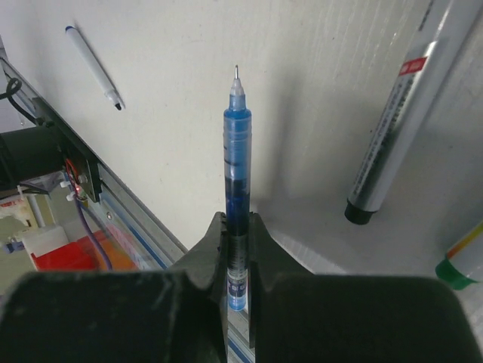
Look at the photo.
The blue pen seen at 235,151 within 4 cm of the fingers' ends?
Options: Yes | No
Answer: No
